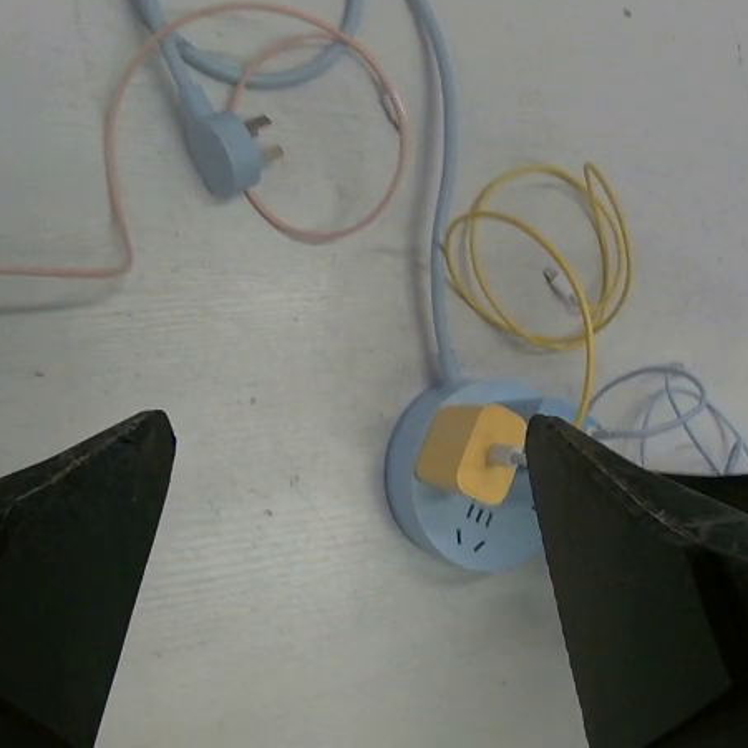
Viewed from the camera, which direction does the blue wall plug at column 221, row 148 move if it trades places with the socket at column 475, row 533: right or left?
Right
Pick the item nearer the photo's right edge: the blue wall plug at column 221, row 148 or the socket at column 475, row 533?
The socket
